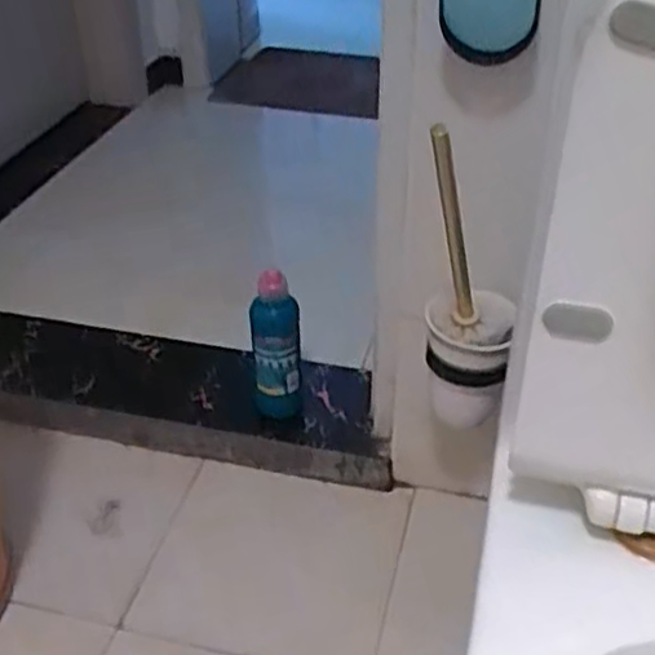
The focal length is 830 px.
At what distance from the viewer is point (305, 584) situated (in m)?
1.005

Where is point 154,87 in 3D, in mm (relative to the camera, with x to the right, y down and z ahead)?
(-408, -568, 1955)

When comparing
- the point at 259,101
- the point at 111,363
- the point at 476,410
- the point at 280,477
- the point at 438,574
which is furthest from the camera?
the point at 259,101

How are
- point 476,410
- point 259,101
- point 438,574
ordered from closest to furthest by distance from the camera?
point 476,410, point 438,574, point 259,101

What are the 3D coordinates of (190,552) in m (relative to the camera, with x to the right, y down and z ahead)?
(-0.168, 0.275, 1.029)

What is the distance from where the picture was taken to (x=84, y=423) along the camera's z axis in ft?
3.777

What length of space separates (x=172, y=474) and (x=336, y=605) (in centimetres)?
28.9

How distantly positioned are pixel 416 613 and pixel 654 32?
2.402 ft

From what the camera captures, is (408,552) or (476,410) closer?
(476,410)

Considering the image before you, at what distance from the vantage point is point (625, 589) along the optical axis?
54.1 centimetres

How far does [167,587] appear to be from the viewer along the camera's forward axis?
39.24 inches

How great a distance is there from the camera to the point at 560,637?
0.522m

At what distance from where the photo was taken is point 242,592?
0.993 metres

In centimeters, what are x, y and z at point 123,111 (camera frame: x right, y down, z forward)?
(-42.0, -44.5, 170.9)

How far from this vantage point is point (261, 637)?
3.109 ft

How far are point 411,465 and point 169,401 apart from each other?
37.0 centimetres

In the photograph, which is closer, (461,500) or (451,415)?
(451,415)

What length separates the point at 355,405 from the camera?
126.2cm

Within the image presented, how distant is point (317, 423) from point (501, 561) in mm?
601

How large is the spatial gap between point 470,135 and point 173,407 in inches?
23.58

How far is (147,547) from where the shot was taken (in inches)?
40.80

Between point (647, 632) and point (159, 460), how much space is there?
757 mm

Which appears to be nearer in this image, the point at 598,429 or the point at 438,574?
the point at 598,429
